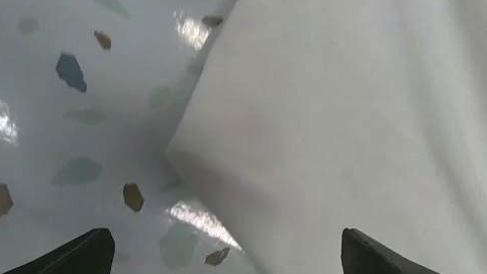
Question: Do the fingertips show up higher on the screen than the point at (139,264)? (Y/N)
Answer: Y

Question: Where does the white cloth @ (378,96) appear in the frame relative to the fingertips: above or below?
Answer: above

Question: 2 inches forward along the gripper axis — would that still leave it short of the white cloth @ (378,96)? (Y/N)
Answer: Y

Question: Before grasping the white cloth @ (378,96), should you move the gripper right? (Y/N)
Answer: Y

